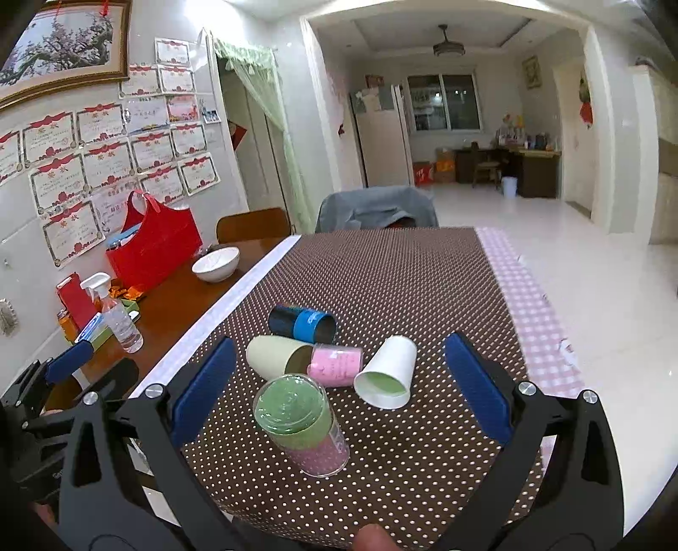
Q: Does point x=428, y=130 appear deeper in the image than point x=402, y=449? Answer yes or no.
A: Yes
Q: How distant is point x=490, y=356 from point x=500, y=321? Reply in plain English.
A: I get 0.089 meters.
Q: Give me the range from the camera to point x=500, y=321. Reply in plain English.
A: Approximately 0.392 meters.
Q: Depth to point x=152, y=338, please. Reply in plain English.
A: That's 0.517 meters.
Q: Which one is more distant from the lens: point x=490, y=356 or point x=393, y=313? Reply in plain English.
A: Point x=393, y=313 is farther.
Q: Distance of point x=300, y=440 from the lens? Reply in plain English.
A: About 0.178 meters from the camera.
